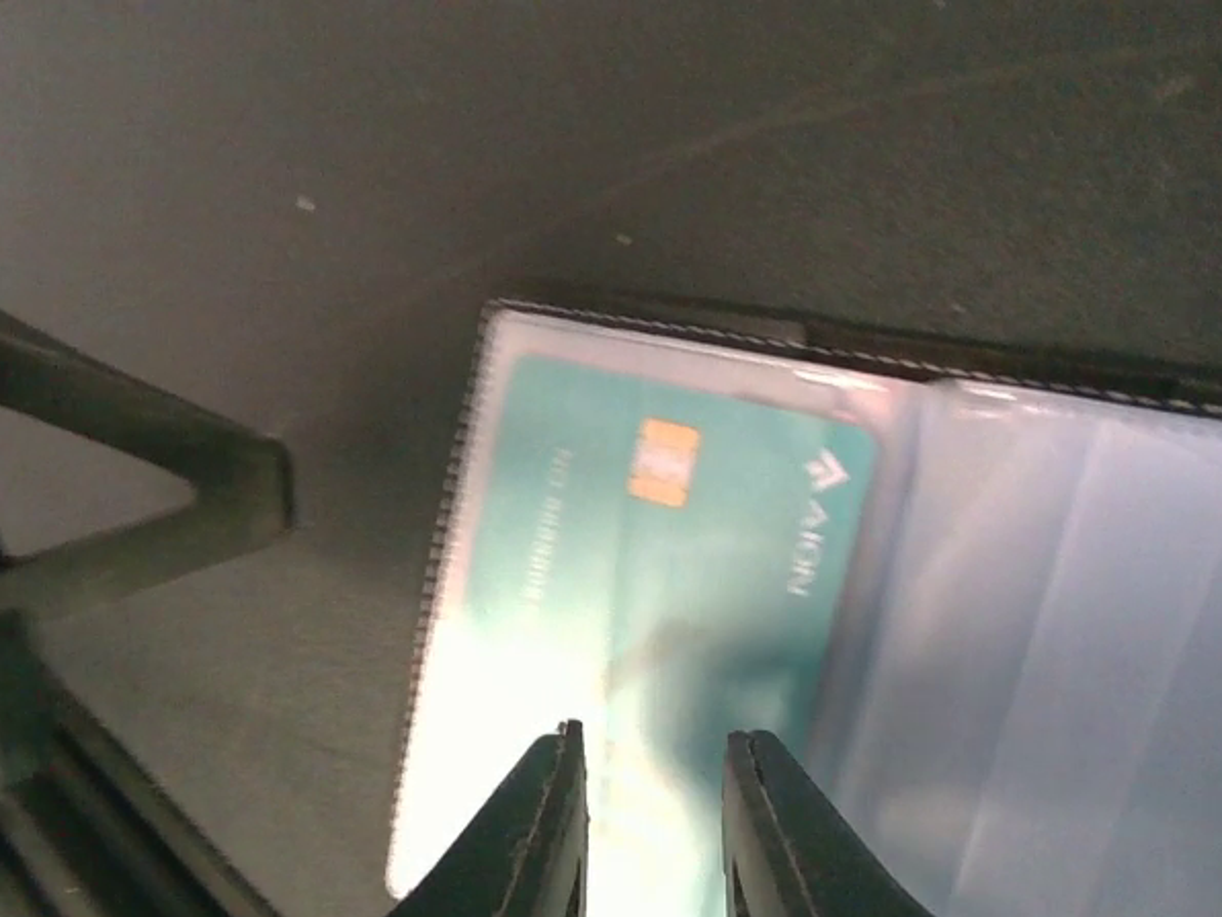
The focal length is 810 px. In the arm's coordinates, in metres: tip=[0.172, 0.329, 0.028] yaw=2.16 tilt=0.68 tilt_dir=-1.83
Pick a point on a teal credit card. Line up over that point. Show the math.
Teal credit card: pixel (669, 528)
Where the gripper would land: (692, 752)
Error right in the image ≈ -0.004 m
Error up in the image ≈ 0.029 m
Image right, in the arm's axes = (cos(yaw), sin(yaw)) = (cos(2.16), sin(2.16)) = (-0.556, 0.831)
Image up, in the arm's axes = (-sin(yaw), cos(yaw)) = (-0.831, -0.556)
Move = error right × image right + error up × image up = -0.004 × (-0.556, 0.831) + 0.029 × (-0.831, -0.556) = (-0.022, -0.019) m
Goal = tip + move = (0.172, 0.329) + (-0.022, -0.019) = (0.150, 0.310) m
Length of the move = √((-0.022)² + (-0.019)²) = 0.029 m
Lined up before moving (within 0.02 m)? 0.029 ≥ 0.02, so no
